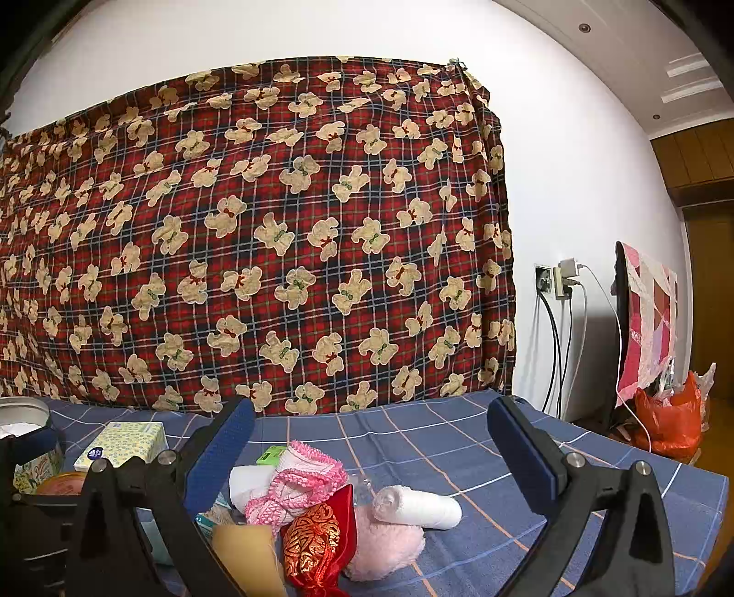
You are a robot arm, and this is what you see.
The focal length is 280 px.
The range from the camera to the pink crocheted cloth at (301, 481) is 18.6 centimetres.
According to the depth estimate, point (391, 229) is 53.7 centimetres from the camera.
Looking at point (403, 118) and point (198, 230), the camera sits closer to point (198, 230).
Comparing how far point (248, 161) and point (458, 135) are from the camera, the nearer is point (248, 161).
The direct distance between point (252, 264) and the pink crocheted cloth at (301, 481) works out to 37.7 centimetres.
